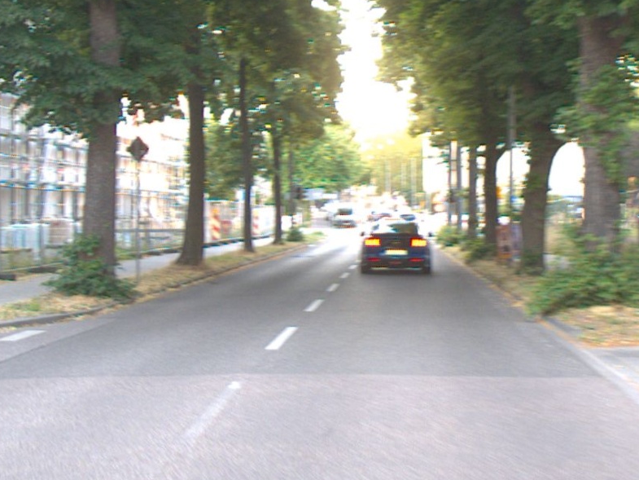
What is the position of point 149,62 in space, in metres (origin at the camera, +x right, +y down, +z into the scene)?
(-3.17, -3.15, 24.45)

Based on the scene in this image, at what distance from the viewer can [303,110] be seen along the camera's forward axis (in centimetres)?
5982

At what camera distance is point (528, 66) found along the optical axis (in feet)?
91.4

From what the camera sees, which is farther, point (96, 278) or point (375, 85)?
point (375, 85)

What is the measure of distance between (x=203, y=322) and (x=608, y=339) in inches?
249

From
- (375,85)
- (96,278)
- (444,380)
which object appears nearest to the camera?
(444,380)

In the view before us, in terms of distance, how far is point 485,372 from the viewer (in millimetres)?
12270

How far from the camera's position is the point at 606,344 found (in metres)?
14.6

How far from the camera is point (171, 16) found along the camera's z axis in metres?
26.1

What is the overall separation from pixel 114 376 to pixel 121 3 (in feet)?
48.1

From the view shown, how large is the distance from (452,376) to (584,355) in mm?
2556

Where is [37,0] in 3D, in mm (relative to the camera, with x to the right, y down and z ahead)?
(-5106, -4129, 23840)

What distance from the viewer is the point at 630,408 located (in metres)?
10.0

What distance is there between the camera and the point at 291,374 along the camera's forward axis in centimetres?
1221

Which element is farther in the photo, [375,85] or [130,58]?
[375,85]

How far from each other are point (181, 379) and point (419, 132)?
6799 cm

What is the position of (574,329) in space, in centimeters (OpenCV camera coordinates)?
(310, 104, 1594)

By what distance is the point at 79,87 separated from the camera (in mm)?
22996

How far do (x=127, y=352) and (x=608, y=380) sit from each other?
18.2 ft

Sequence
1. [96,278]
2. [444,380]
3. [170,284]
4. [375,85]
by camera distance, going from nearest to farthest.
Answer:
1. [444,380]
2. [96,278]
3. [170,284]
4. [375,85]

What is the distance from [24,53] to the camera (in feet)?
74.6

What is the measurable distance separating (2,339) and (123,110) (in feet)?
25.2
